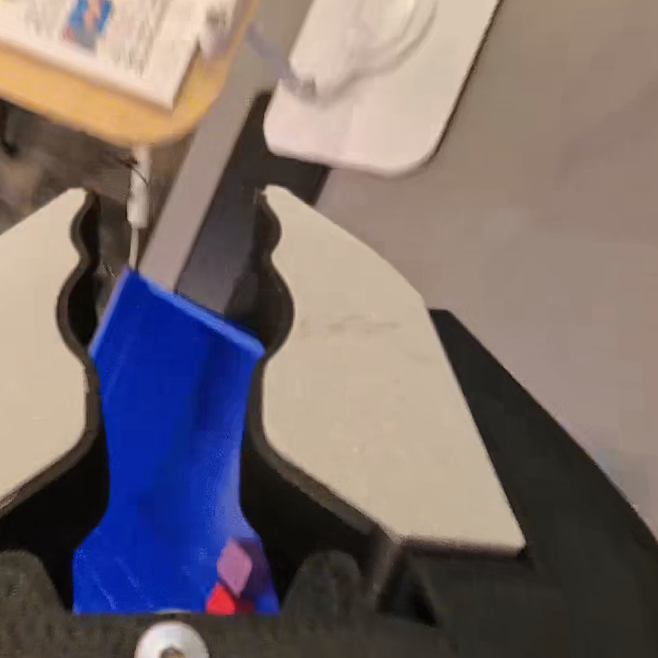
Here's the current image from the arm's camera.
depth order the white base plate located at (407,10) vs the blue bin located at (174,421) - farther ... the blue bin
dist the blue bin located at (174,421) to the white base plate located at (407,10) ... 36.7 cm
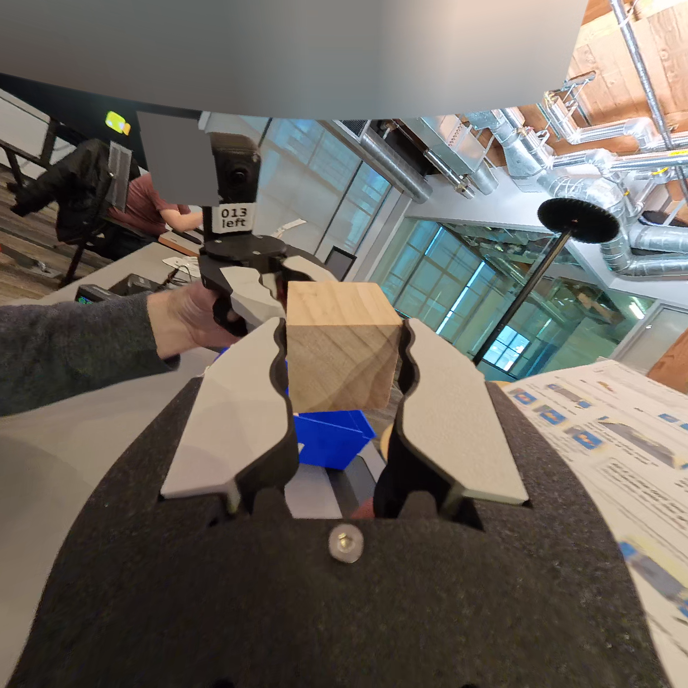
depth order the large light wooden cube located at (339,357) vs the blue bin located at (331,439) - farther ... the blue bin
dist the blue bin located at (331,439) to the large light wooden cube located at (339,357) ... 42.2 cm
